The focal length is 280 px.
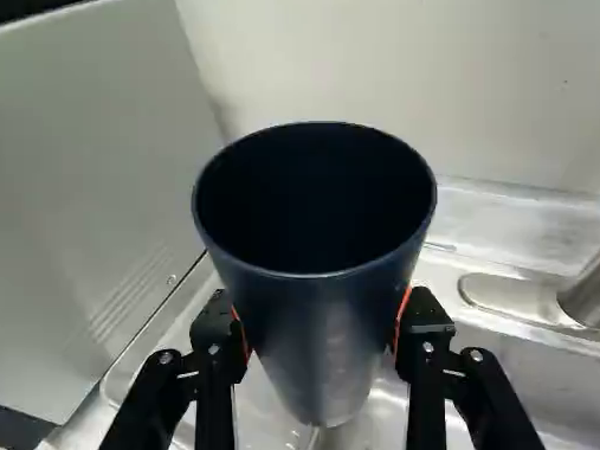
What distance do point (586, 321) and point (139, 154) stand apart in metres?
0.508

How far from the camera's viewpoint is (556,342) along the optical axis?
29.4cm

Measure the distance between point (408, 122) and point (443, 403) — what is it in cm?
33.4

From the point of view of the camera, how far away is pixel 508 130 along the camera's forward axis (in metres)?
0.311

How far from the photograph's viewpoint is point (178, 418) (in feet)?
0.397

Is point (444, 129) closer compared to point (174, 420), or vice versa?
point (174, 420)

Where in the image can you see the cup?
(310,299)

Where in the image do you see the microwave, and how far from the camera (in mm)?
(59, 190), 244 mm

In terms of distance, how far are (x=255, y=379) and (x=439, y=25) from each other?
1.378 ft

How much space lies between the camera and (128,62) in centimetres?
26.9

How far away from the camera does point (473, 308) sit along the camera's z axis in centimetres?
33.6

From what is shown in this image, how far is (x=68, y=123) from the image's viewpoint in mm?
239

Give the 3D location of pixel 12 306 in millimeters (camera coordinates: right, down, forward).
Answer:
(-223, 63, 229)

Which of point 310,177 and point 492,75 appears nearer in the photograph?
point 310,177

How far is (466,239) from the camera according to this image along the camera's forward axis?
39.8 cm

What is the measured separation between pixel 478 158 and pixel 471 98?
0.077m

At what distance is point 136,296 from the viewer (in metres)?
0.332

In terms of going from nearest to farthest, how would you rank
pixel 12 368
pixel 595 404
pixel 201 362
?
pixel 201 362
pixel 12 368
pixel 595 404

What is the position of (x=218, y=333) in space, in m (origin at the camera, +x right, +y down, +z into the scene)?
(-0.034, 0.046, 0.123)
